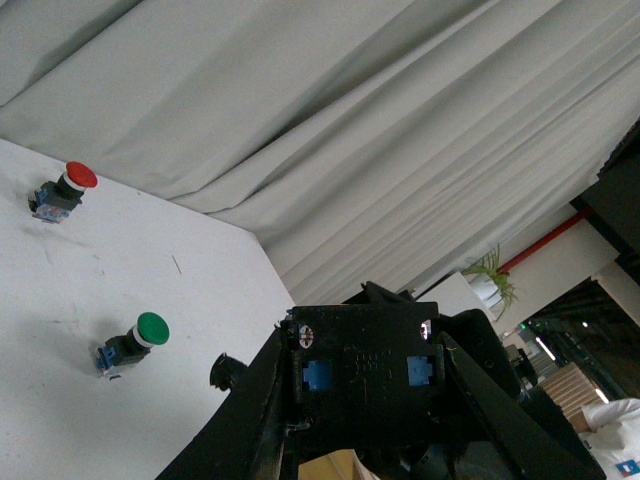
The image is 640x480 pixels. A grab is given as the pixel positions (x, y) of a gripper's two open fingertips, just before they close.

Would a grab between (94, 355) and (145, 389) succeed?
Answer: No

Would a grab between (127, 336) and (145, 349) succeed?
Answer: No

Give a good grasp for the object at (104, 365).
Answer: [[118, 320], [155, 363]]

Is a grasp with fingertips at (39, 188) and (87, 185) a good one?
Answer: Yes

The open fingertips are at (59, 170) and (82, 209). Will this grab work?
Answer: Yes

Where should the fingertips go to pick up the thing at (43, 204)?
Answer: [[48, 168], [84, 208]]

